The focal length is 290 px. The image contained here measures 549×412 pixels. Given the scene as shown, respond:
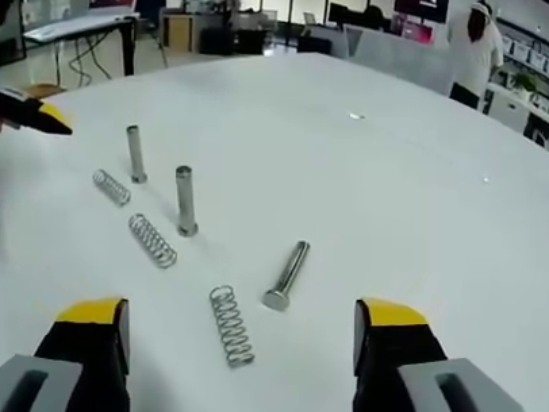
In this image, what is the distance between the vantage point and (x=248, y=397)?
13.2cm

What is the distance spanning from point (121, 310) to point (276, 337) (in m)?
0.103

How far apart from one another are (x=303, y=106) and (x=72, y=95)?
0.486 metres

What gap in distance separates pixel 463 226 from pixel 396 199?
9.0 cm

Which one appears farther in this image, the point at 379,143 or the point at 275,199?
the point at 379,143

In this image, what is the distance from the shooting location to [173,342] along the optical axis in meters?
0.150

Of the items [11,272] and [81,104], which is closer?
[11,272]

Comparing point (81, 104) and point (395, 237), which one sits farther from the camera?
point (81, 104)

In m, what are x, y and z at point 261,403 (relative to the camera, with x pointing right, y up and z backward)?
(-0.003, -0.109, -0.130)

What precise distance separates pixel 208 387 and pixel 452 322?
180 mm

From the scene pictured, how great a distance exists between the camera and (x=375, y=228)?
259mm

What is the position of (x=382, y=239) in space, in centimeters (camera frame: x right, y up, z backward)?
(9.8, -3.2, -24.7)

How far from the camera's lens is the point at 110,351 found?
71 millimetres

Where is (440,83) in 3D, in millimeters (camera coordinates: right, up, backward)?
(685, 463, -935)

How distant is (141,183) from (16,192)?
0.152m

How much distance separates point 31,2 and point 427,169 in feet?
20.067

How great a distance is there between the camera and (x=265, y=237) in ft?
0.767

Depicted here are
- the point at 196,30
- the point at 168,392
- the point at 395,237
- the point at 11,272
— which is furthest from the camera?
the point at 196,30

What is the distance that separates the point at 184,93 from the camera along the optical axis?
501mm

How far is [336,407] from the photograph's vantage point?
0.131m

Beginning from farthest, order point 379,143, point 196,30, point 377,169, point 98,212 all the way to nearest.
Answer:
point 196,30 > point 379,143 > point 377,169 > point 98,212

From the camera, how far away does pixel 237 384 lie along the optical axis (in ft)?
0.450

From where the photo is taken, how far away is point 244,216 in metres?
0.249
